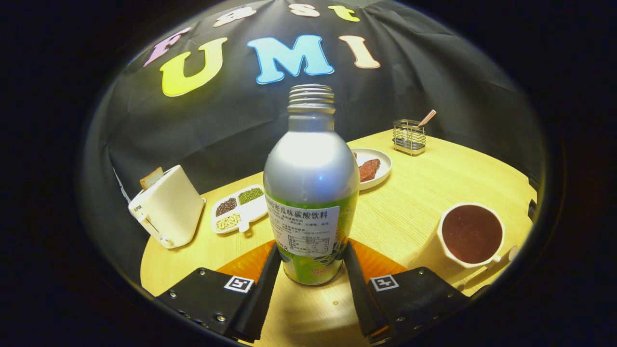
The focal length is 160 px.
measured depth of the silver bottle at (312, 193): 77 millimeters
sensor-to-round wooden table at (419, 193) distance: 252 millimeters
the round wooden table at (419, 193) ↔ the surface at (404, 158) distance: 170 millimeters
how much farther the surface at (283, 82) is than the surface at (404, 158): 88 millimeters
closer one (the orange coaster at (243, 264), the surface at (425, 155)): The orange coaster at (243, 264)
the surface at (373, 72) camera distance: 575 millimeters
